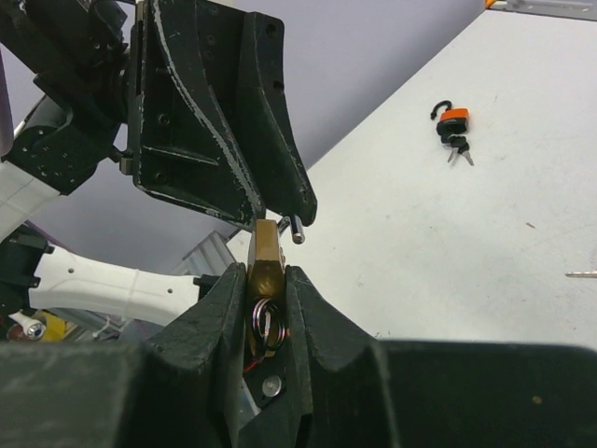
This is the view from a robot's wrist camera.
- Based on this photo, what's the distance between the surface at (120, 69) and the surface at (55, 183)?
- 4.8 inches.
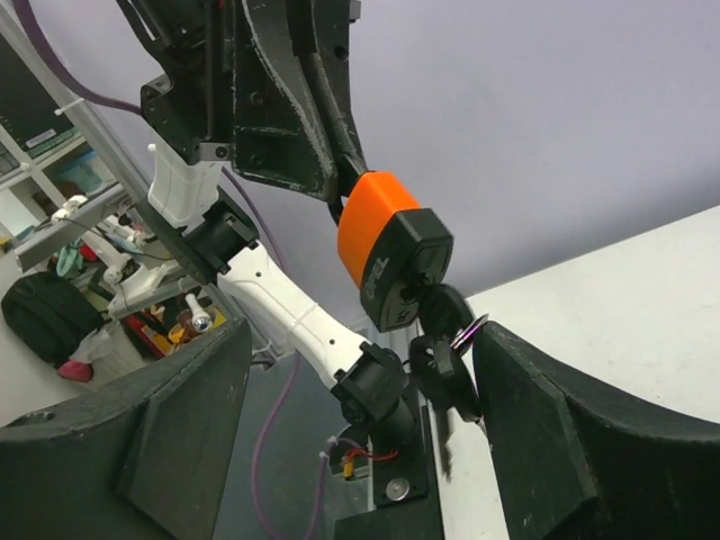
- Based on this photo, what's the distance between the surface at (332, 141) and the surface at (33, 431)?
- 6.6 inches.
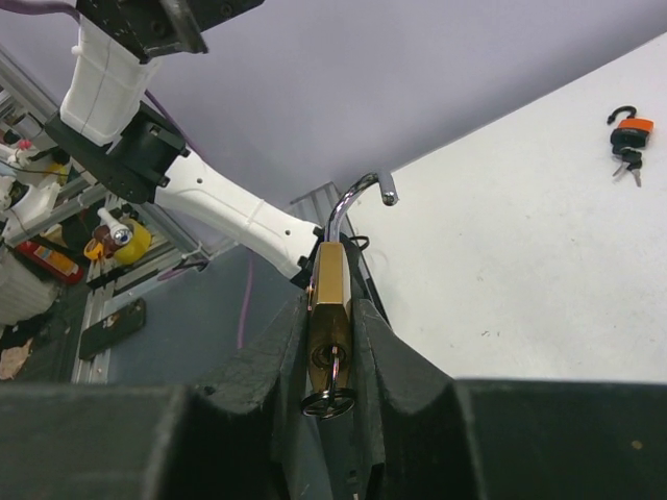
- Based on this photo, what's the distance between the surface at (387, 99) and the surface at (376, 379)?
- 29.3 inches.
